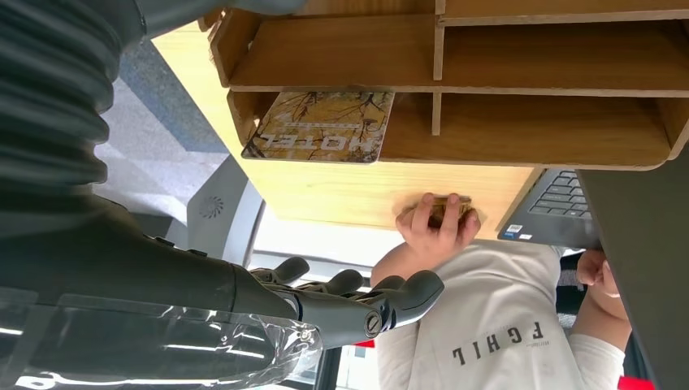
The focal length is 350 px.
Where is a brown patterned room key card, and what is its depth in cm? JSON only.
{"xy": [322, 126], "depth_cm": 14.6}
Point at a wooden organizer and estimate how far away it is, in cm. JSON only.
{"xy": [537, 83], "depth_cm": 14.4}
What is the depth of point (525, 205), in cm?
45.7
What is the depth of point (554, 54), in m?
0.150
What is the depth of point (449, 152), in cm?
16.8
